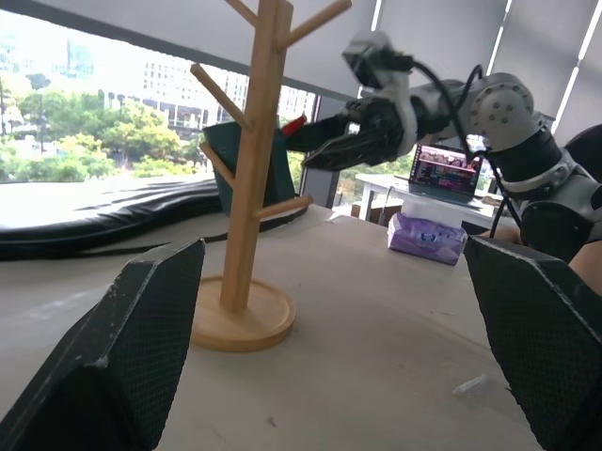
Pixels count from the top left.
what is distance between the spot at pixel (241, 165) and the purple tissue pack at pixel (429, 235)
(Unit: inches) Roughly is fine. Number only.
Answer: 17
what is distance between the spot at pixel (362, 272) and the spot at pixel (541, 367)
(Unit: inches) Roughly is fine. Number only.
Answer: 19
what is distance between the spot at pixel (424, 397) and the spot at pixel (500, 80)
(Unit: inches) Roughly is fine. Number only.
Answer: 12
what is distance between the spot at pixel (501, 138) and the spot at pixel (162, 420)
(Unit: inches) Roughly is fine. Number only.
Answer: 16
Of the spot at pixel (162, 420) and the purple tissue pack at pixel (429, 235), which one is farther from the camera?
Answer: purple tissue pack at pixel (429, 235)
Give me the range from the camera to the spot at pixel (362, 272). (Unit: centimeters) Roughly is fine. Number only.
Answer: 54
